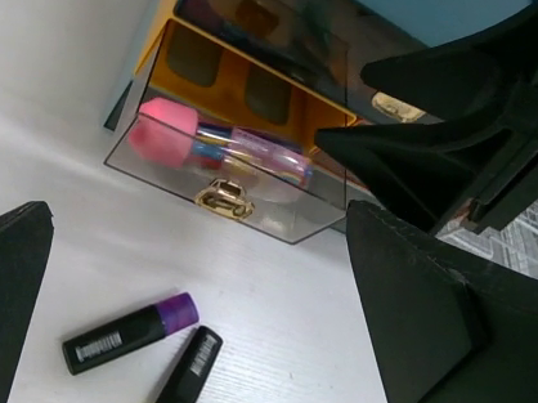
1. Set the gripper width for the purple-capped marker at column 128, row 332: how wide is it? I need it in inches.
1in.
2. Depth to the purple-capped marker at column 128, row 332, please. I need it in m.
0.37m.
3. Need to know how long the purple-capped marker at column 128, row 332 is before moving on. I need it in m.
0.10m.
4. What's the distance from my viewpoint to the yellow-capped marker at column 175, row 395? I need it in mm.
360mm.
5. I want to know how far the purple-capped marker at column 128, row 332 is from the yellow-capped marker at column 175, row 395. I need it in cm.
6cm.
